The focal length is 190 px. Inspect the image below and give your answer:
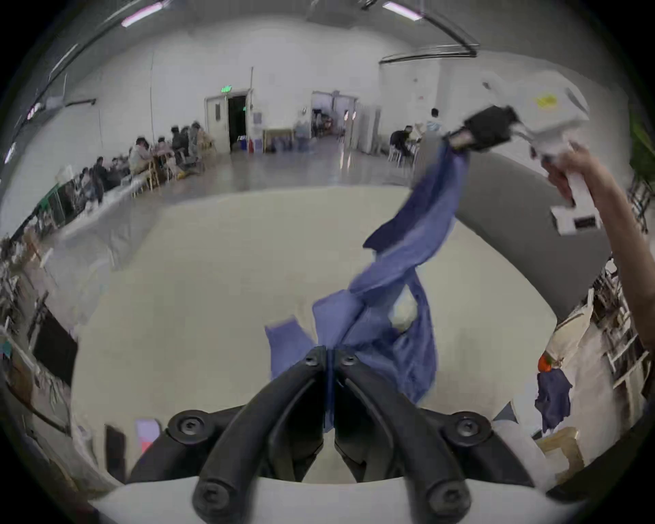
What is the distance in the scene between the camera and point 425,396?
33.3cm

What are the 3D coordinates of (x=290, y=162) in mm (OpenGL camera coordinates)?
(-869, 2315, -4067)

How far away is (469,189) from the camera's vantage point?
3.028 ft

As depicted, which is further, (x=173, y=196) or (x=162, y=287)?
(x=173, y=196)

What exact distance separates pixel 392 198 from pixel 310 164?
334.7 centimetres

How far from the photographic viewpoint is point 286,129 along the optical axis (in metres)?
4.98

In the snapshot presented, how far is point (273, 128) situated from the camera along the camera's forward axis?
490.6cm

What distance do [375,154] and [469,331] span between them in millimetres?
6964

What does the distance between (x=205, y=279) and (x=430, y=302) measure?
0.72 metres

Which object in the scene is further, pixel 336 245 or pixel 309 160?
pixel 309 160

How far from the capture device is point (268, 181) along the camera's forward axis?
287.6 centimetres

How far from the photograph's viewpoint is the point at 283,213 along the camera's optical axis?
3.010 ft

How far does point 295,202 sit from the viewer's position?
3.400 ft

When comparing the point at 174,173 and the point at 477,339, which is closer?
the point at 477,339

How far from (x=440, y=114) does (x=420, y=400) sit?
856.4cm

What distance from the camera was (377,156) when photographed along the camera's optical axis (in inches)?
229.67

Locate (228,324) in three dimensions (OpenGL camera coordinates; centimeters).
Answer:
(-25.9, -16.0, -44.7)

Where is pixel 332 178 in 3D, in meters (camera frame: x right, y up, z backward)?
(0.089, 1.478, -3.203)

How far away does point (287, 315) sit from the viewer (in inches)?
19.23

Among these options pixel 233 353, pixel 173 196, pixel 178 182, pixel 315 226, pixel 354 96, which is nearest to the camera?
pixel 233 353

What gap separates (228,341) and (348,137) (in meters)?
7.71

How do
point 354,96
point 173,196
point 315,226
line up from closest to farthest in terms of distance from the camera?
point 315,226
point 173,196
point 354,96

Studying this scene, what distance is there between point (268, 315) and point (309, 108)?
7006mm
